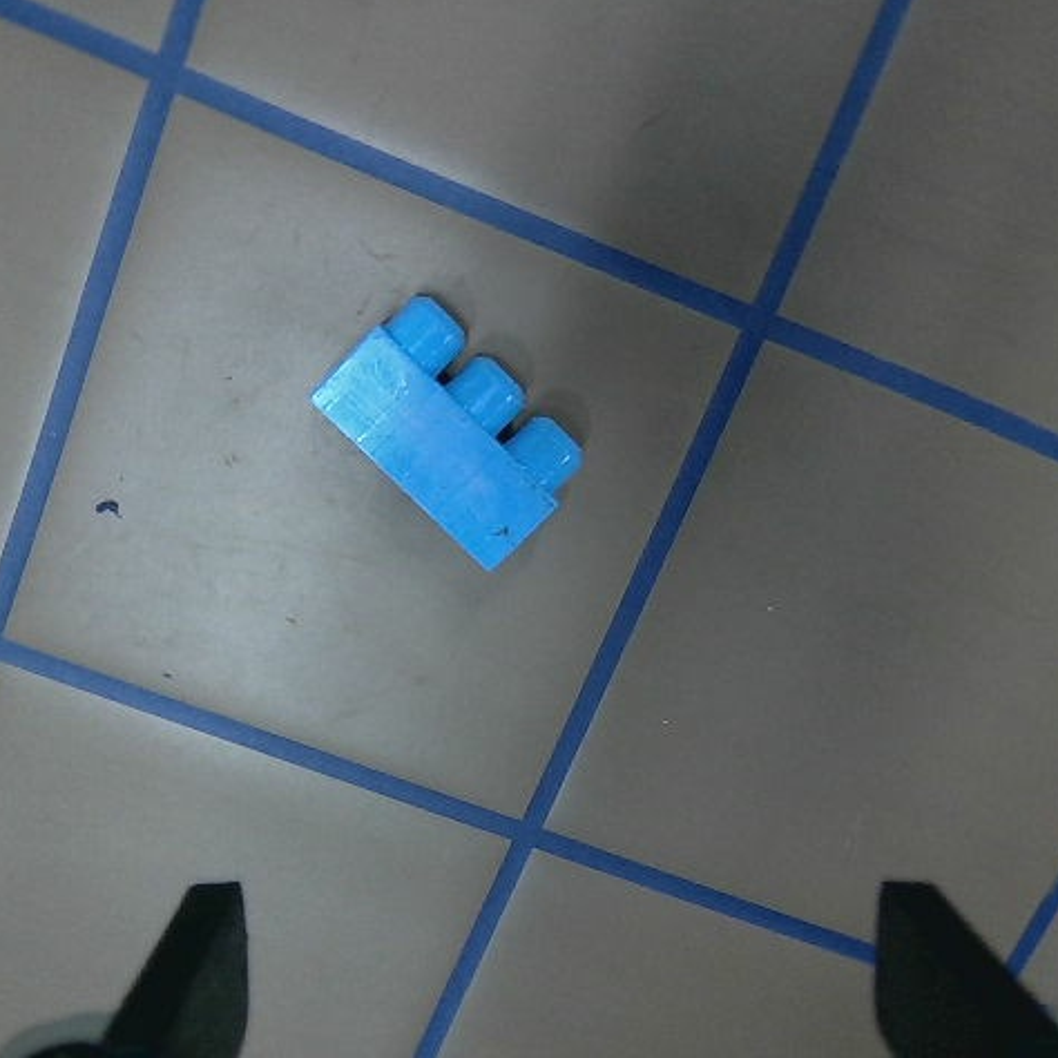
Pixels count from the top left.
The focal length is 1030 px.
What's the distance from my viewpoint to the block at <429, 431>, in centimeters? Approximately 38.4 centimeters.
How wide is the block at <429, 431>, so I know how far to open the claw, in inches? 2.3 inches wide.
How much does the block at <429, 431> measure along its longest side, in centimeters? around 9.5 centimeters
